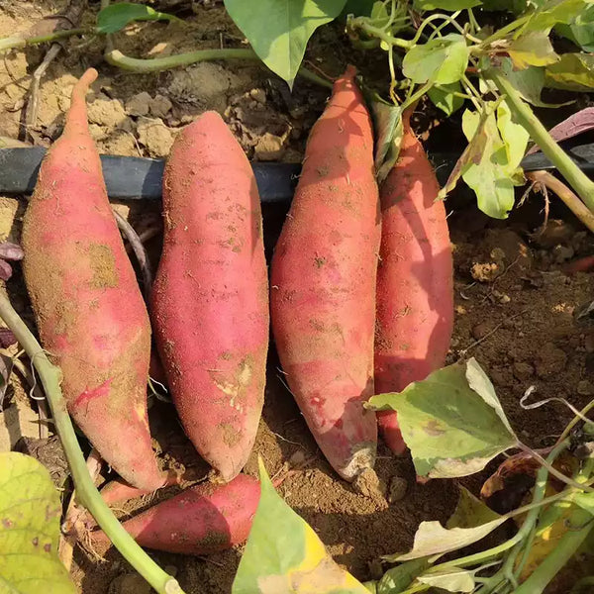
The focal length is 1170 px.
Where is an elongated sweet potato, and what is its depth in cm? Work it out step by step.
Location: (91, 298)
Edges: (76, 84), (130, 482)
Size in the image = √((130 − 76)² + (482 − 84)²) = 402 px
Physical size ≈ 21.3 cm
Depth = focal length × physical size / size in the image = 1170 × 21.3 / 402 = 62.0 cm
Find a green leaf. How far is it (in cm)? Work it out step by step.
Location: (450, 422)
Edges: (373, 396), (512, 445)
Size in the image = √((512 − 373)² + (445 − 396)²) = 147 px
Physical size ≈ 7.2 cm
Depth = focal length × physical size / size in the image = 1170 × 7.2 / 147 = 57.3 cm
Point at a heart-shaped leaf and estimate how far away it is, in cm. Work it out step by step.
Location: (287, 553)
Edges: (253, 518), (327, 593)
Size in the image = √((327 − 253)² + (593 − 518)²) = 105 px
Physical size ≈ 4.6 cm
Depth = focal length × physical size / size in the image = 1170 × 4.6 / 105 = 51.3 cm
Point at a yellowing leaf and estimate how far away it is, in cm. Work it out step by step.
Location: (445, 539)
Edges: (385, 557), (505, 520)
Size in the image = √((505 − 385)² + (557 − 520)²) = 126 px
Physical size ≈ 5.8 cm
Depth = focal length × physical size / size in the image = 1170 × 5.8 / 126 = 53.9 cm
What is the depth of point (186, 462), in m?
0.646
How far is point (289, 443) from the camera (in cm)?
65.1
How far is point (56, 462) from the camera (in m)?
0.615
